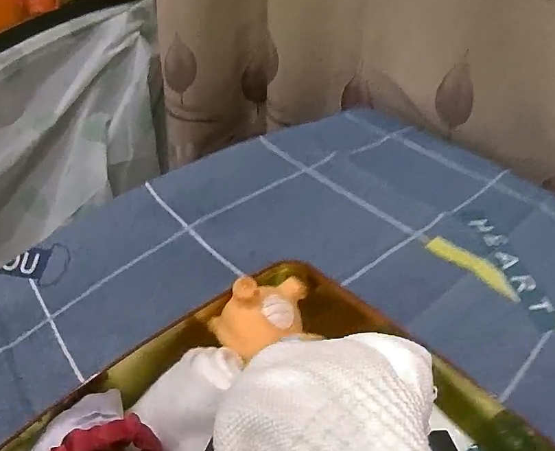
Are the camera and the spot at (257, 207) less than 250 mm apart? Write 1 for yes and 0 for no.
0
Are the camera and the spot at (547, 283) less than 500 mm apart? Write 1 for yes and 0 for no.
1
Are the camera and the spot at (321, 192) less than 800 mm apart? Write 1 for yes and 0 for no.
1
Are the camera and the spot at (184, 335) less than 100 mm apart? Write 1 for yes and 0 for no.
0
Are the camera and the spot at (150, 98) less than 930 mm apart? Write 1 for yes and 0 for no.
1
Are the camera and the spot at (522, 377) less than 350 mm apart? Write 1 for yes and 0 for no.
1
